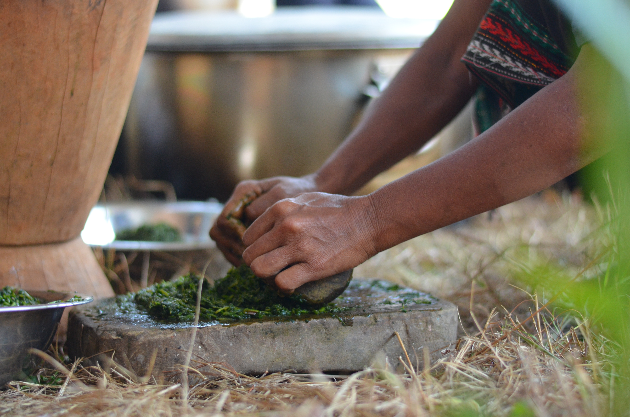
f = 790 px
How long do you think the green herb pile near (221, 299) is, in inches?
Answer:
7.6 in
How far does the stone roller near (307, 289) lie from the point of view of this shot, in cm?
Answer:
66.0 cm
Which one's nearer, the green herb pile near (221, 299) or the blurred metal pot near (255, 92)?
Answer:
the green herb pile
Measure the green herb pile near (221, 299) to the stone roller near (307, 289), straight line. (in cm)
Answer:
8.2 cm
